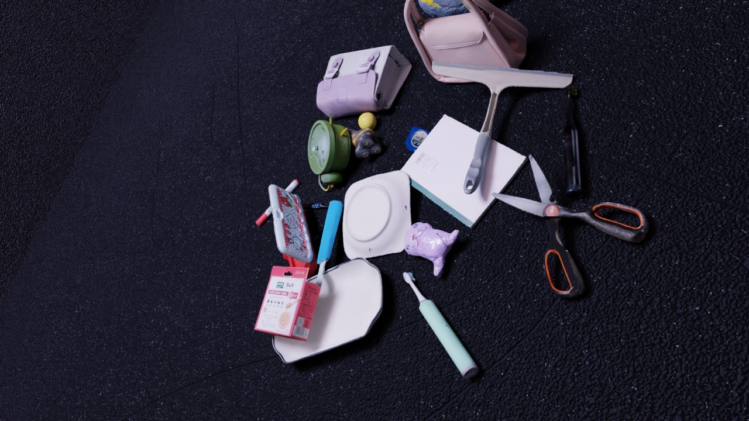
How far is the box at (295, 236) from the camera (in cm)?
110.8
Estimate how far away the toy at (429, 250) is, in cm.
91.5
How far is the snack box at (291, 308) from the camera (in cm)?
100.4
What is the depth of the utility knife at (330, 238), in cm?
105.3
